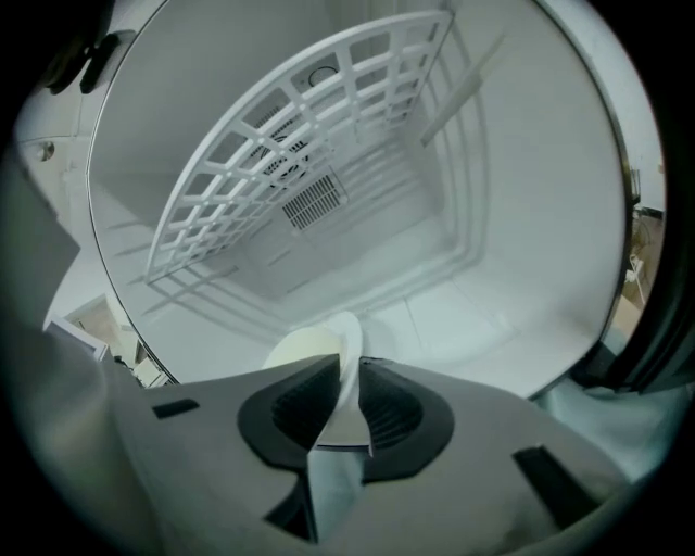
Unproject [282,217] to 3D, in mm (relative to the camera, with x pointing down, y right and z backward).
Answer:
(-92, -103, -240)

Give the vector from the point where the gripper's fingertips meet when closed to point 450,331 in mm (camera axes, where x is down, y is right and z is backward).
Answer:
(5, 113, -44)

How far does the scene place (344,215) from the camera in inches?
9.05

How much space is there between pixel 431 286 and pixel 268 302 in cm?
28.2

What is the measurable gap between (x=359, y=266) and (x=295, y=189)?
0.149 meters

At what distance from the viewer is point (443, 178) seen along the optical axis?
176mm

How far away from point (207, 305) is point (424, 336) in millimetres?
282

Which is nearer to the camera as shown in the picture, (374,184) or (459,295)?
(459,295)

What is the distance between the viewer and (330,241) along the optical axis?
0.247 meters

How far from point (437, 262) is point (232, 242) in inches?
13.50

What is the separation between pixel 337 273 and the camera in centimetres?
26.4

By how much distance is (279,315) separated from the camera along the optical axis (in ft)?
0.992

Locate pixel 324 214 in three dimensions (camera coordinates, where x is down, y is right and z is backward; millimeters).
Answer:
(-91, -36, -233)

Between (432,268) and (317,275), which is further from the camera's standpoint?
(317,275)

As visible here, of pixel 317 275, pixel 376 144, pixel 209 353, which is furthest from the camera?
pixel 317 275

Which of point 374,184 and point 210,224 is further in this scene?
point 374,184

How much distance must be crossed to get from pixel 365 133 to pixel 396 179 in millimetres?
78

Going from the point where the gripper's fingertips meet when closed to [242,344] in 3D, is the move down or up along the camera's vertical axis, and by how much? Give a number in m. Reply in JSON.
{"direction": "down", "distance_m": 0.050}

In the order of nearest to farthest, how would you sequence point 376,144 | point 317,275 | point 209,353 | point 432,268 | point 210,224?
point 210,224 → point 209,353 → point 376,144 → point 432,268 → point 317,275

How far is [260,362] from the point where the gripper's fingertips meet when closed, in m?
0.194

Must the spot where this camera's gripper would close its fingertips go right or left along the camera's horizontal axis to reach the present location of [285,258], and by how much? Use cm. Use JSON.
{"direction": "left", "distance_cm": 10.0}

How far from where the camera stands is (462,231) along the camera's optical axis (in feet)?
0.659

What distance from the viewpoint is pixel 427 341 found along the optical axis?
0.522 feet

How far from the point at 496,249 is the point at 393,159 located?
0.173 meters

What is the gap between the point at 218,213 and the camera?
0.129 meters

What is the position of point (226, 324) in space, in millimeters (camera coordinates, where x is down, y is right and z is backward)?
(70, -177, -201)

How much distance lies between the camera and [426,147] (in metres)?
0.164
